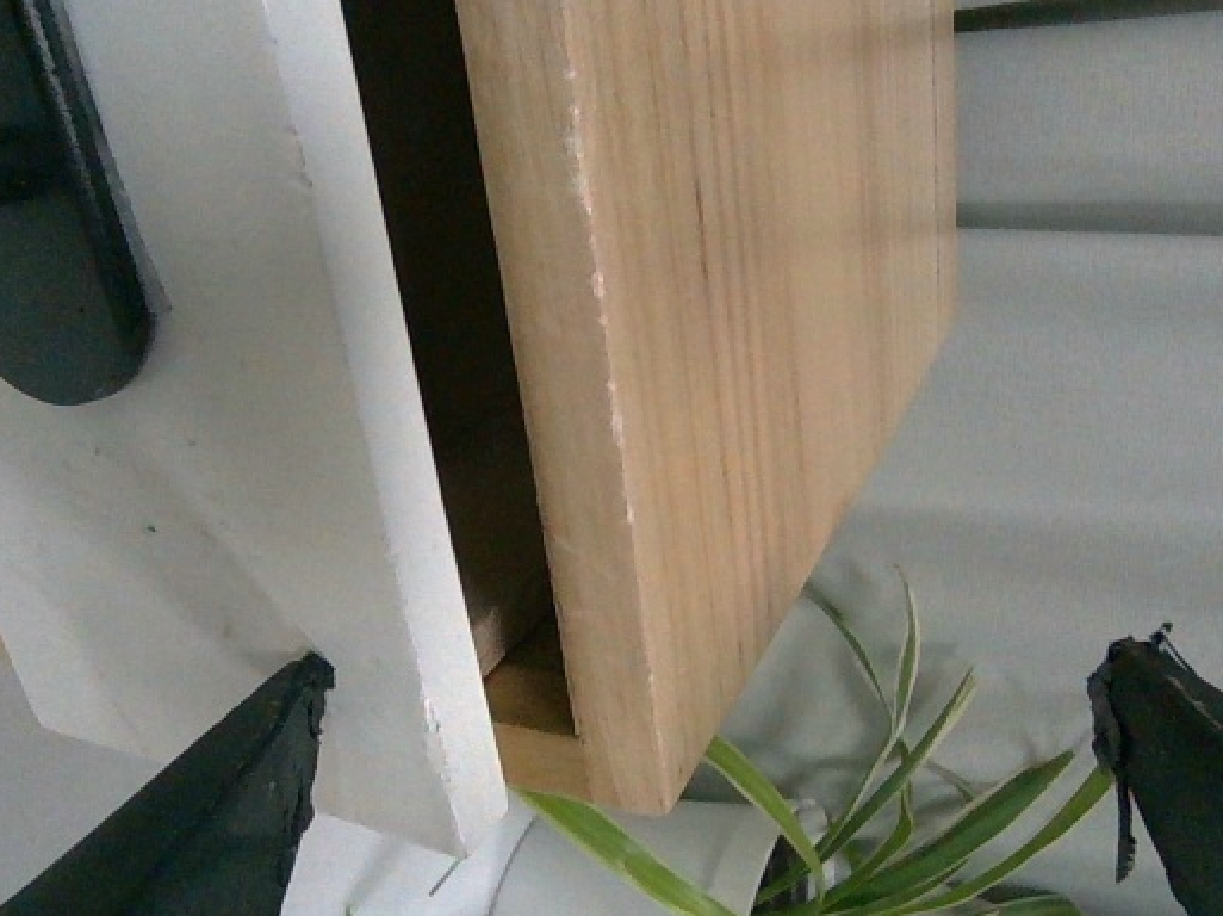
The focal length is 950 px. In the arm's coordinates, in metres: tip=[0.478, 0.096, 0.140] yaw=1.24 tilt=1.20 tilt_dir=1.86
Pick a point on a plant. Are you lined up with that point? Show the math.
Plant: pixel (857, 905)
Going straight down, the gripper lands at: (472, 654)
Error right in the image ≈ 0.386 m
Error up in the image ≈ -0.174 m
Image right, in the arm's axes = (cos(yaw), sin(yaw)) = (cos(1.24), sin(1.24)) = (0.325, 0.946)
Image up, in the arm's axes = (-sin(yaw), cos(yaw)) = (-0.946, 0.325)
Move = error right * image right + error up * image up = 0.386 * (0.325, 0.946) + (-0.174) * (-0.946, 0.325) = (0.290, 0.309) m
Target = tip + move = (0.478, 0.096) + (0.290, 0.309) = (0.768, 0.405) m
Distance to move = sqrt(0.290^2 + 0.309^2) = 0.424 m
Lined up (within 0.02 m)? 0.424 >= 0.02, so no
